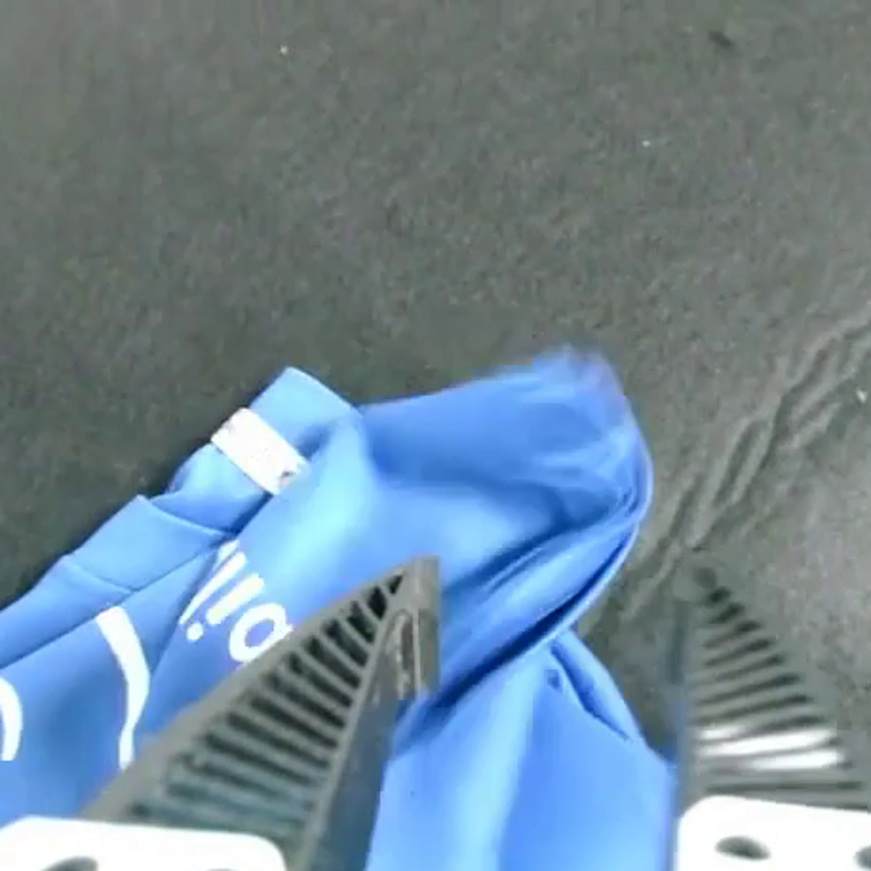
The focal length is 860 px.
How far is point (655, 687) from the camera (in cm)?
19.0
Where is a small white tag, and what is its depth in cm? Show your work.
Location: (255, 447)
Edge pixels: (242, 468), (275, 432)
Span in the image = √((275 − 242)² + (468 − 432)²) = 49 px
Actual span ≈ 1.2 cm
Depth = focal length × actual span / span in the image = 860 × 1.2 / 49 = 21.1 cm
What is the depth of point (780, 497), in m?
0.20
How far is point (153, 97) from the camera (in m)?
0.29
